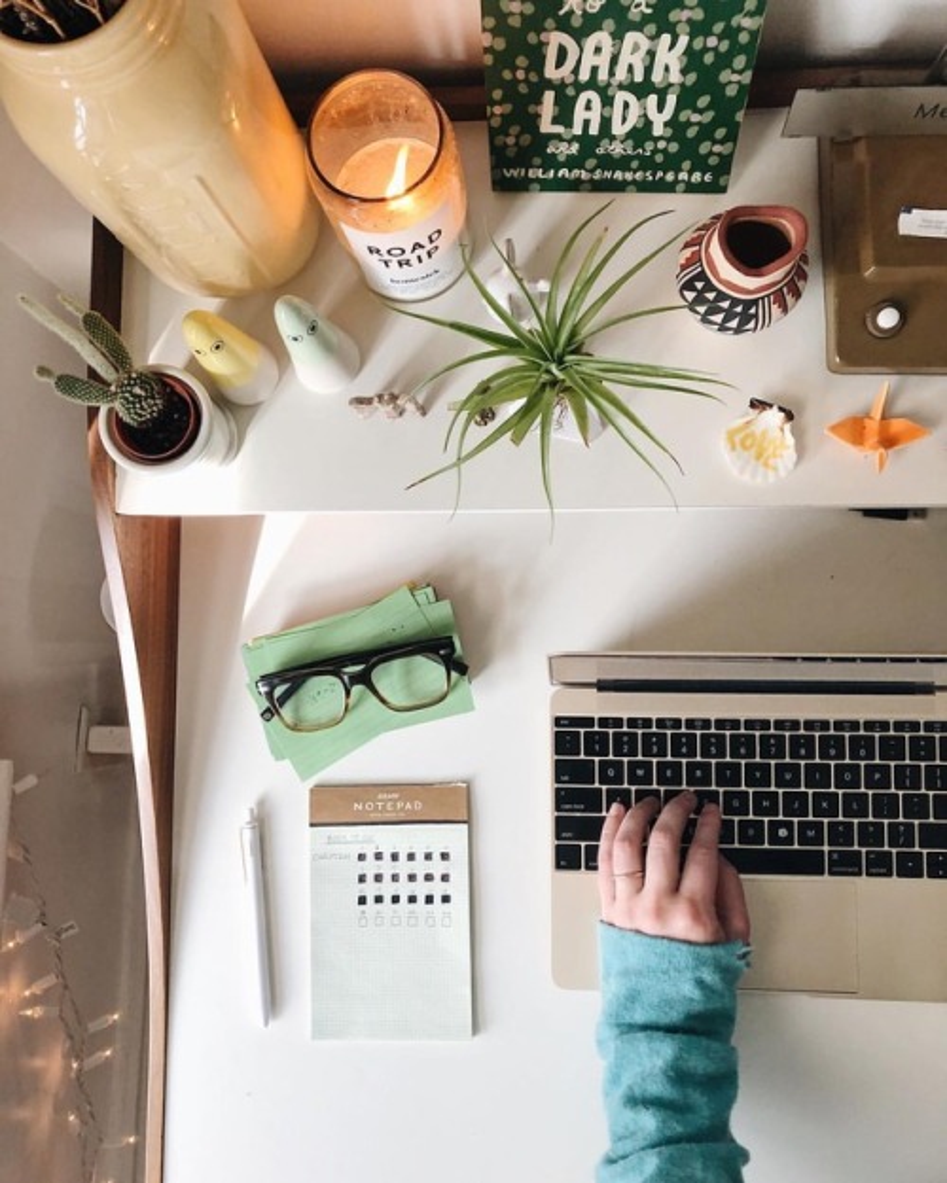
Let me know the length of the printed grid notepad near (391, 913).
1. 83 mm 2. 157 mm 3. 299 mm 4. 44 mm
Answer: 2
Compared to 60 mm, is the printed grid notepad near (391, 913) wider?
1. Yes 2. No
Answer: 1
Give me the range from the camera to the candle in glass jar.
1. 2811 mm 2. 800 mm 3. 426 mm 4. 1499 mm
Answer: 2
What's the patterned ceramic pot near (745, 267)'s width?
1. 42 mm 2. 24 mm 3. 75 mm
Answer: 3
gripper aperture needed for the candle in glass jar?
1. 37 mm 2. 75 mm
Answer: 2
